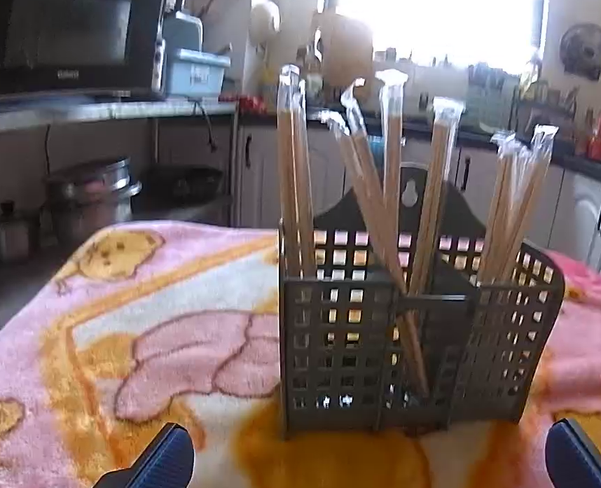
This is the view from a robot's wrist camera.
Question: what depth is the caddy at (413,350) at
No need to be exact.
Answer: 25 centimetres

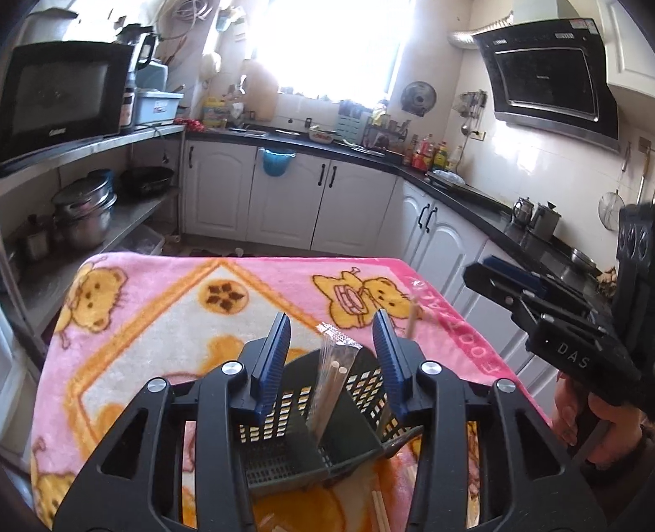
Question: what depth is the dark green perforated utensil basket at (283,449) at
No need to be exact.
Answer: 23 centimetres

